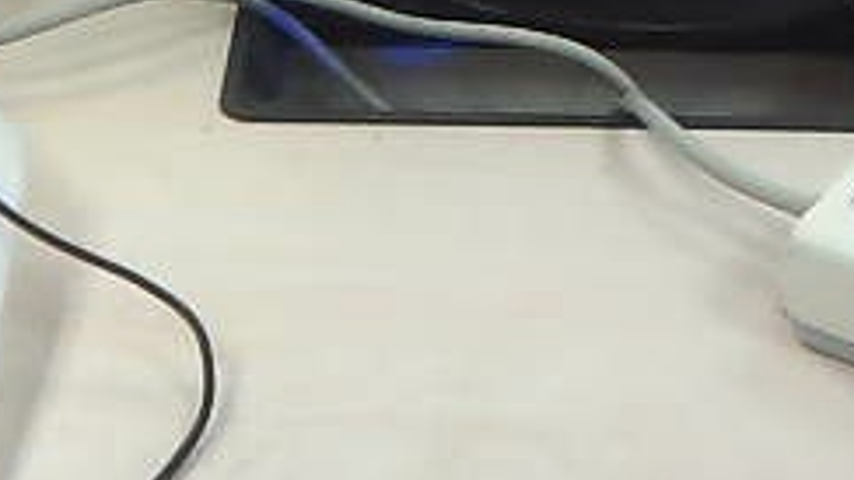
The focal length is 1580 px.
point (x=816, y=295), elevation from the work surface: 1.7 centimetres
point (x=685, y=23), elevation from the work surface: 0.0 centimetres
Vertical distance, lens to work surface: 26.0 centimetres
